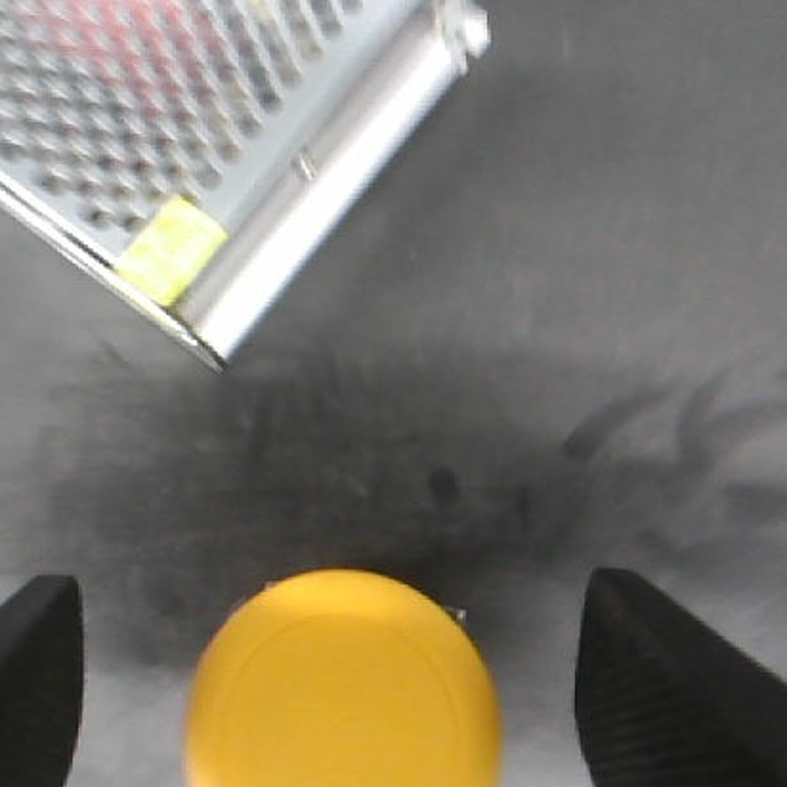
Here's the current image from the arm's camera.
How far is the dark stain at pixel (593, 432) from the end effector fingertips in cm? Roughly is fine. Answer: 10 cm
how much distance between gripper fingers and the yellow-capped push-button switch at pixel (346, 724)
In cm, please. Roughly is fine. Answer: 1 cm
